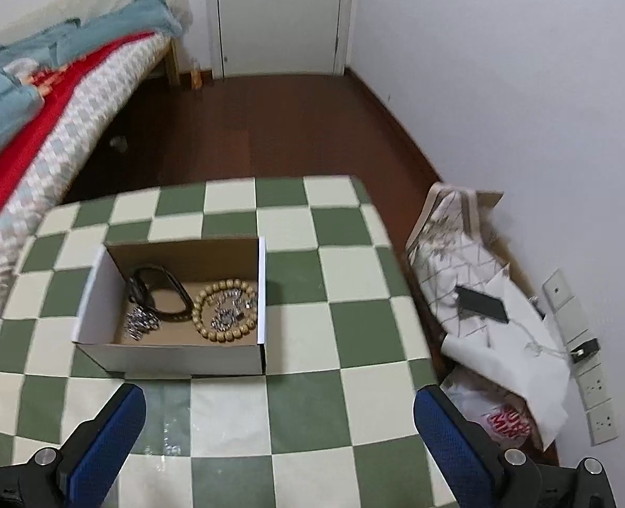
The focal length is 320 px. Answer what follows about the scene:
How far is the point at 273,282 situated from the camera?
37.2 centimetres

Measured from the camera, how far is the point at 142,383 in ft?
0.902

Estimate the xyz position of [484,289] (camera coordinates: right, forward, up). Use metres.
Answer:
(0.426, 0.718, -0.075)

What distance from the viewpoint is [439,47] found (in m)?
1.017

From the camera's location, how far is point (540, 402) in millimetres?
471

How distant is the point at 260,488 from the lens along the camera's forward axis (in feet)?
0.741

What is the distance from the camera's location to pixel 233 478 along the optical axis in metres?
0.229

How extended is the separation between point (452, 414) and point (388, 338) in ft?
0.851

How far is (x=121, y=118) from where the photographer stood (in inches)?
61.30

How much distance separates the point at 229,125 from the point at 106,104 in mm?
769

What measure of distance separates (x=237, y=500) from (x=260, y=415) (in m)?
0.086

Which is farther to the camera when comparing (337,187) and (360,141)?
(360,141)

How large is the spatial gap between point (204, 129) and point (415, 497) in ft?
5.324

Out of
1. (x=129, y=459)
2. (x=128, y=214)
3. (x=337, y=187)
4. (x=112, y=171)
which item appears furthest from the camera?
(x=112, y=171)

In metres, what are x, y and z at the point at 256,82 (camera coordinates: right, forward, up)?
(-0.338, 1.930, 1.158)

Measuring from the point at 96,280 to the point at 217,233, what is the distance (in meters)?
0.175

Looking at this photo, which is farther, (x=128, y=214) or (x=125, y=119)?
(x=125, y=119)

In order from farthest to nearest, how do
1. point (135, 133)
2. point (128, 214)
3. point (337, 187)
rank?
point (135, 133)
point (337, 187)
point (128, 214)

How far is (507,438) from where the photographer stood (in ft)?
1.751

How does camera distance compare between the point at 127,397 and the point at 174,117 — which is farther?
the point at 174,117

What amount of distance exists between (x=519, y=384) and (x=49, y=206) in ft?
3.234

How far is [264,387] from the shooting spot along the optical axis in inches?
11.43

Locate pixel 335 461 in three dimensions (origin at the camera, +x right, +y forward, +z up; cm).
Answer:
(2.5, 25.0, -18.5)
